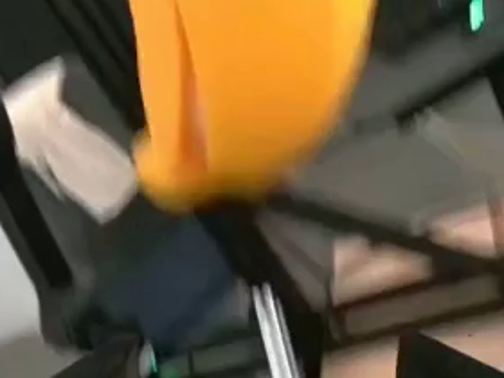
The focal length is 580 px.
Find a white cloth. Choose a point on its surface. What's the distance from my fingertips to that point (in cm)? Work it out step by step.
Where the fingertips would meet: pixel (277, 356), depth ≈ 10.9 cm
White cloth: pixel (67, 150), depth ≈ 170.8 cm
Ahead = object depth − fingertip depth = 170.8 − 10.9 = 159.9 cm
Right of the fingertips ≈ -46.1 cm
Down from the fingertips ≈ -33.2 cm
Total distance = √(ahead² + right² + down²) = √(159.9² + (-46.1)² + (-33.2)²) = 169.7 cm
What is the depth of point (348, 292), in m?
0.649
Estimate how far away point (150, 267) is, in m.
1.700
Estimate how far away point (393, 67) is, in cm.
92.6
